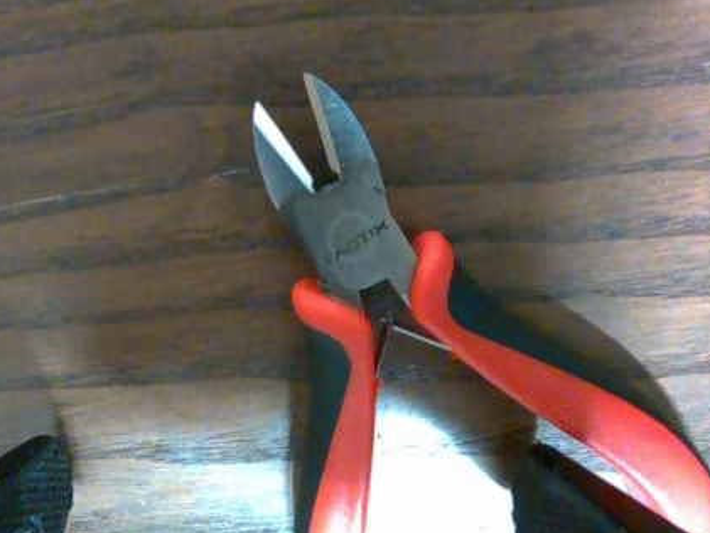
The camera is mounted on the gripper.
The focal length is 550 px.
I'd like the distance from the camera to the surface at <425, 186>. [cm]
8.6

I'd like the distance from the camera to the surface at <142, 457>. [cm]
9.4

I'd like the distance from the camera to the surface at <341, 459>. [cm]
9.0

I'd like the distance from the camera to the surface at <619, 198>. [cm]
8.9

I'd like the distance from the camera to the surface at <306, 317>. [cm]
8.7

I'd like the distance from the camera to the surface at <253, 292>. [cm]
8.8

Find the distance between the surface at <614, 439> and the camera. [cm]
9.3

